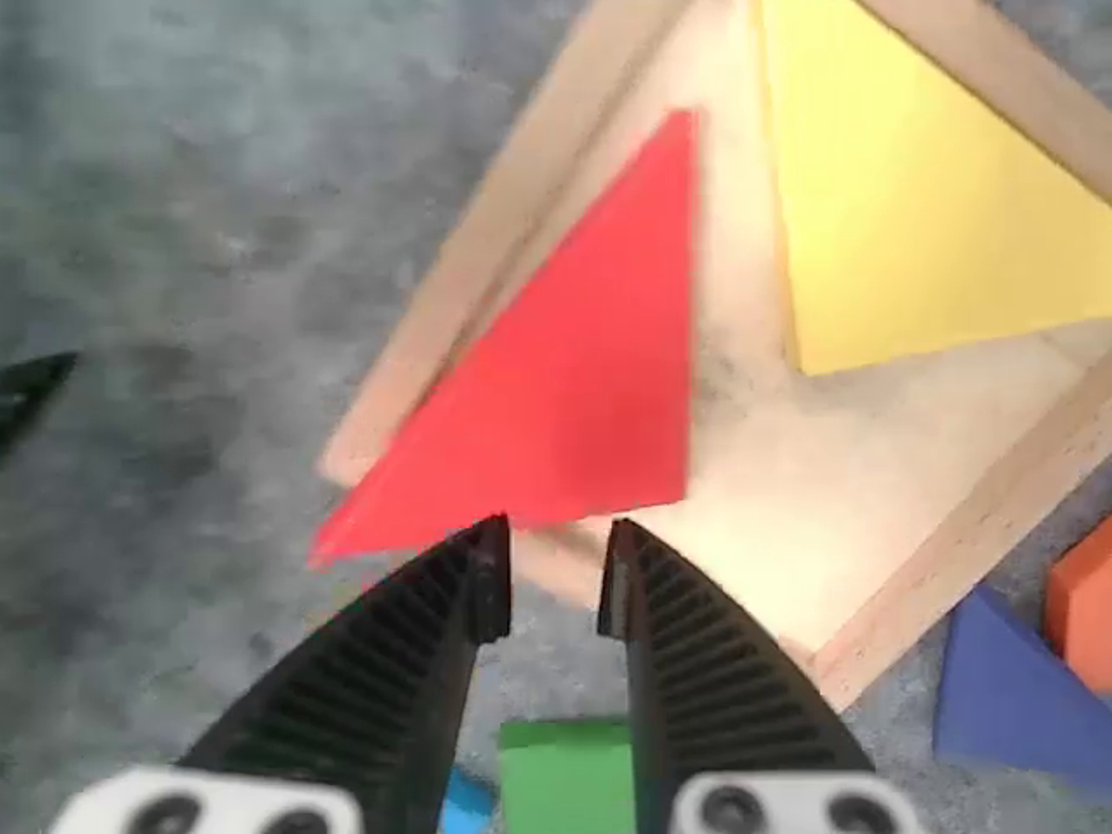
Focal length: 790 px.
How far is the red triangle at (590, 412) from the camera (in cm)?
16.1
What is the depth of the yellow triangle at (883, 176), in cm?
12.7
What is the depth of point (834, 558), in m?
0.169
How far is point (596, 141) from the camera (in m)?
0.136
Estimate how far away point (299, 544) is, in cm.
17.5
